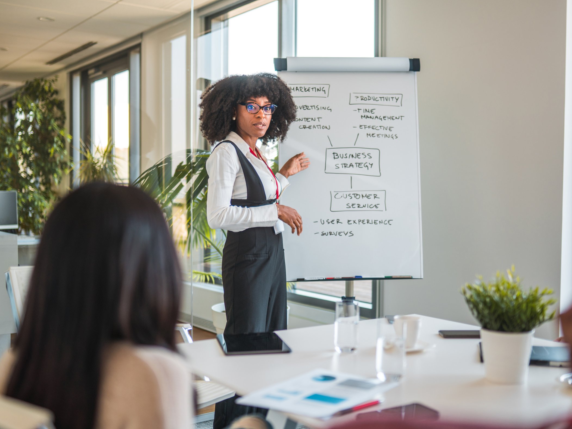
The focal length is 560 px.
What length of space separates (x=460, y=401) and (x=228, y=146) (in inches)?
61.0

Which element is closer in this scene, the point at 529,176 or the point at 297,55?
the point at 529,176

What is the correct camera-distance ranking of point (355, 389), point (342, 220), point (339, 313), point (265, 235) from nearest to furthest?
point (355, 389) → point (339, 313) → point (265, 235) → point (342, 220)

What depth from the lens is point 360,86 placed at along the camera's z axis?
2.93m

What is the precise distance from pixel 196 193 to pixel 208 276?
0.77 meters

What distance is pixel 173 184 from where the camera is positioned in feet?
11.5

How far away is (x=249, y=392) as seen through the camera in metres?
1.21

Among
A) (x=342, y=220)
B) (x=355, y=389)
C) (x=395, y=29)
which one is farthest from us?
(x=395, y=29)

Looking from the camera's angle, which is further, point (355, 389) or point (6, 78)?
point (6, 78)

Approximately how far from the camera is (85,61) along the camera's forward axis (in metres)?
3.22

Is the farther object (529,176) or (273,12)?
(273,12)

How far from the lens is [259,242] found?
7.81 ft

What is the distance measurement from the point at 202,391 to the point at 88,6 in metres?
2.24

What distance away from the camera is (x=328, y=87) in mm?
2914

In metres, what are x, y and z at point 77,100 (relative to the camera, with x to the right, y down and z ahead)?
(-1.16, -0.63, 3.17)

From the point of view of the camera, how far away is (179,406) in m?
0.79

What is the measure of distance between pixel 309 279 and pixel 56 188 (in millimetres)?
1430

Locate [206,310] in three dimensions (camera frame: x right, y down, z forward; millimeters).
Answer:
(-607, 737, 4302)

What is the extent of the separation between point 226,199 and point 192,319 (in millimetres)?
1443

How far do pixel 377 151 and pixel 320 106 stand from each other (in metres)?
0.38

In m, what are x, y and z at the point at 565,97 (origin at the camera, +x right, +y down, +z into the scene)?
(1.34, -0.56, 2.64)

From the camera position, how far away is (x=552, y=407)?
3.71 feet

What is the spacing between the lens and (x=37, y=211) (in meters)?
2.97
